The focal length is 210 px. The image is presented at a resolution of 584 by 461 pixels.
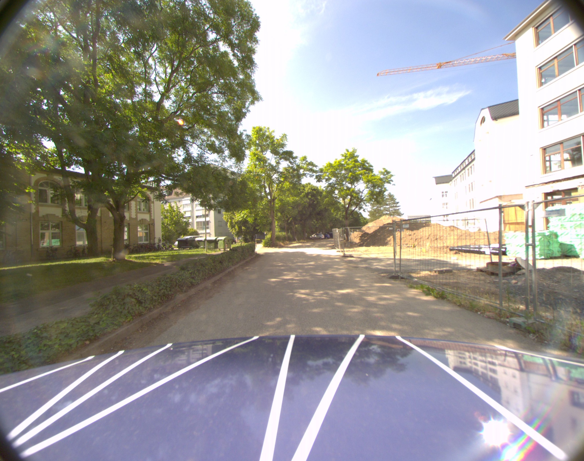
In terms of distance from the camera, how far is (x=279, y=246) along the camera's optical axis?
24673mm

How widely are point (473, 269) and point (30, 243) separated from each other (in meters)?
29.4

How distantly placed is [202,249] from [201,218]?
3491cm

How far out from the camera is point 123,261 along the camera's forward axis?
11.2 metres

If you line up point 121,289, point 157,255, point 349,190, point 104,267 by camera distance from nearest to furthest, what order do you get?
point 121,289 → point 104,267 → point 157,255 → point 349,190

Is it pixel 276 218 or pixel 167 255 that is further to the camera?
pixel 276 218

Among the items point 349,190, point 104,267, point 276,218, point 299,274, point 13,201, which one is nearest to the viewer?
point 299,274

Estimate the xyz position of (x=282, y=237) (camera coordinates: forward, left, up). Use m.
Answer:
(30.39, 1.60, -0.70)

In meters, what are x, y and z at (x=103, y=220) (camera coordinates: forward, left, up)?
(20.31, 18.80, 1.26)

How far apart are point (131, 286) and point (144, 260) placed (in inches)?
321

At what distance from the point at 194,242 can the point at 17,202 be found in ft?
40.6

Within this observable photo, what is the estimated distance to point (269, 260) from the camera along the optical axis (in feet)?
44.9

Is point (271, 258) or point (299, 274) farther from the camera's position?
point (271, 258)

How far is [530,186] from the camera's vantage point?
19.8 metres

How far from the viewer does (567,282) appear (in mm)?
4792

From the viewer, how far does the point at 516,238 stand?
1083cm

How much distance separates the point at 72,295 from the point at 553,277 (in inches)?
502

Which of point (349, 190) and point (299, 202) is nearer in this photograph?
point (349, 190)

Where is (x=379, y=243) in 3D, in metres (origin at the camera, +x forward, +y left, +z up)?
(21.17, -8.95, -1.10)

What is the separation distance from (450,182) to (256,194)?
78259 millimetres

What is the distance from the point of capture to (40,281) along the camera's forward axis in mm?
7214

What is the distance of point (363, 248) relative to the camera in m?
18.9

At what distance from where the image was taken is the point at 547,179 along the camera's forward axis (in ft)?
60.9
